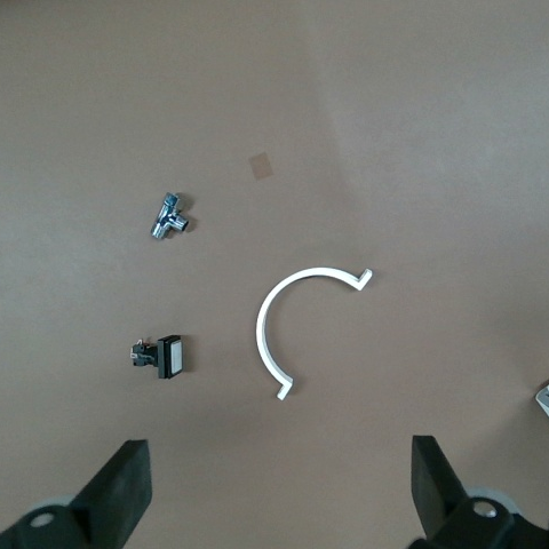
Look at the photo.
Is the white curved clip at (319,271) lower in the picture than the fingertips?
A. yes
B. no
B.
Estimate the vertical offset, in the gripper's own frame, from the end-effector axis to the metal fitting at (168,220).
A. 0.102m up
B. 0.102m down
A.
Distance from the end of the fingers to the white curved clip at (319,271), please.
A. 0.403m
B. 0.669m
A.
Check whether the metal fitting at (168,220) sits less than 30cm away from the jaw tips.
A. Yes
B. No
B.
